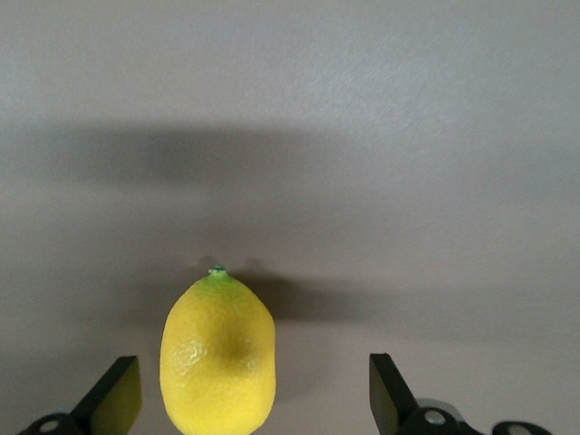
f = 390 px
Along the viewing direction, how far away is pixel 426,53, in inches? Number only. 7.7
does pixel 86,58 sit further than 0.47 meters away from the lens Nope
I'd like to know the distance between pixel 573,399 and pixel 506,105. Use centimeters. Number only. 18.3
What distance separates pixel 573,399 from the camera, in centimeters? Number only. 23.9
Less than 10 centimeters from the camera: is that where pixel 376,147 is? Nope
